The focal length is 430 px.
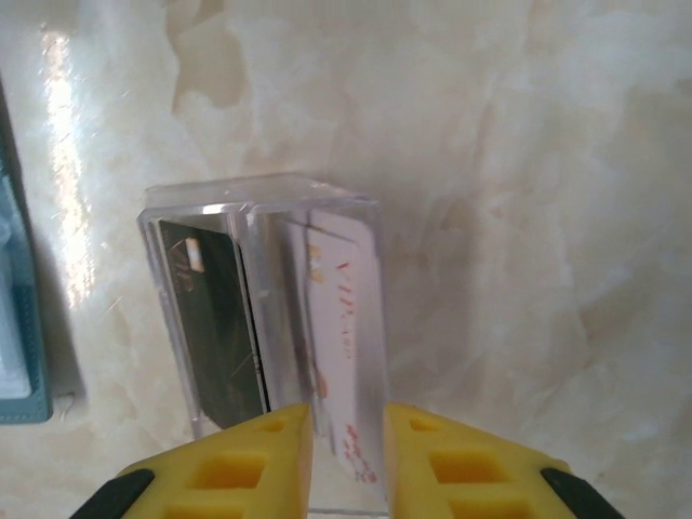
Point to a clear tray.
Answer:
(260, 193)

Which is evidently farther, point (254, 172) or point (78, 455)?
point (78, 455)

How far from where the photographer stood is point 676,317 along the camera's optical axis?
0.622ft

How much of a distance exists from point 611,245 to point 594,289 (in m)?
0.020

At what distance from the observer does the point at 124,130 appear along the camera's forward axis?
15.4cm

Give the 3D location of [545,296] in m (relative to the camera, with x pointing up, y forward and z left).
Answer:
(-0.014, 0.183, -0.086)

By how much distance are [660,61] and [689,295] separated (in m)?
0.101

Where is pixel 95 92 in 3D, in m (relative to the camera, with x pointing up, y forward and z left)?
(0.061, 0.150, 0.089)

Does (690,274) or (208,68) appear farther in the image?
(690,274)

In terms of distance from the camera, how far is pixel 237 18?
0.476ft

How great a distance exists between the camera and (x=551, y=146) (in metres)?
0.164

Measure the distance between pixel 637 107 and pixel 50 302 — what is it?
0.245 m

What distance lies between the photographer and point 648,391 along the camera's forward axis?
201mm

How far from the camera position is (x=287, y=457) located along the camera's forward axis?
68 mm

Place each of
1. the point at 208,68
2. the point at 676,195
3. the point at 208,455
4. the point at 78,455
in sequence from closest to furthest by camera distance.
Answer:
the point at 208,455, the point at 208,68, the point at 676,195, the point at 78,455

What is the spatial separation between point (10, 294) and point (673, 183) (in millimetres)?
263

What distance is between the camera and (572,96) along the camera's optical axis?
15.8 centimetres

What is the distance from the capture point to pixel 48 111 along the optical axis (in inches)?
5.95
